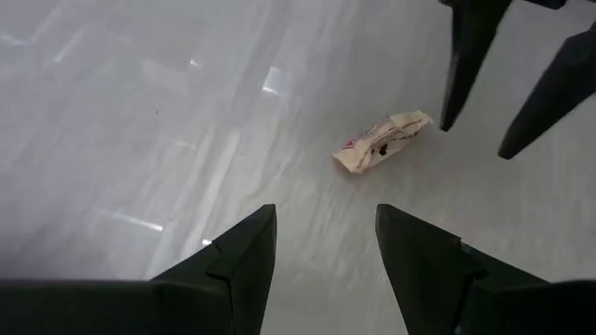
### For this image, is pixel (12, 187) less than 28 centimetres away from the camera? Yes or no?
Yes

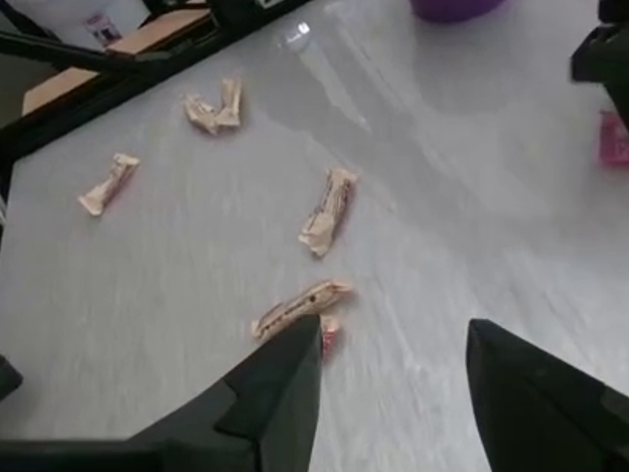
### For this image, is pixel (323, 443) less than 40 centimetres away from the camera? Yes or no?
Yes

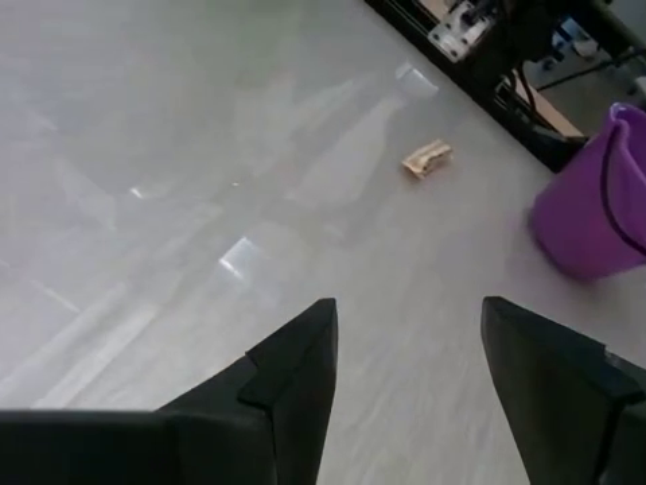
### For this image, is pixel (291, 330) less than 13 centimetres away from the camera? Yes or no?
Yes

